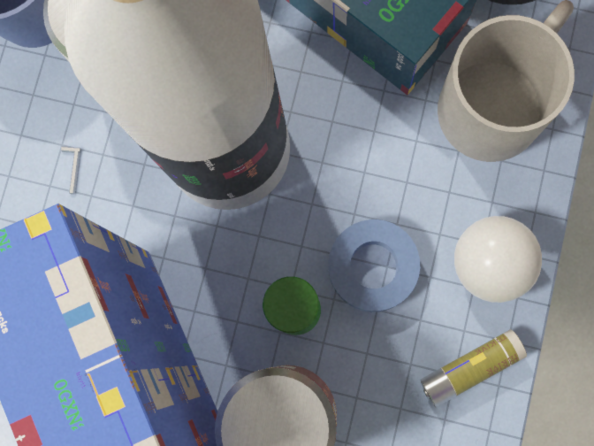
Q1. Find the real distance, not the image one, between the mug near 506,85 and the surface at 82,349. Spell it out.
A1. three hundred fifty-nine millimetres

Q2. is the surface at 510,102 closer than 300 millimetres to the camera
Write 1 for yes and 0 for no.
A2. 0

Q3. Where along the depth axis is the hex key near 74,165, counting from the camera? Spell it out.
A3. six hundred twenty millimetres

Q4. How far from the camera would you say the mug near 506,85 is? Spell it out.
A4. six hundred fourteen millimetres

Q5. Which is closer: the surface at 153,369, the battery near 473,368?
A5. the surface at 153,369

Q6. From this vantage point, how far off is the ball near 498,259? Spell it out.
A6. five hundred forty-four millimetres

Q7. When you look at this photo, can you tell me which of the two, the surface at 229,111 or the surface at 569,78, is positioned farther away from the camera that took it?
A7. the surface at 569,78

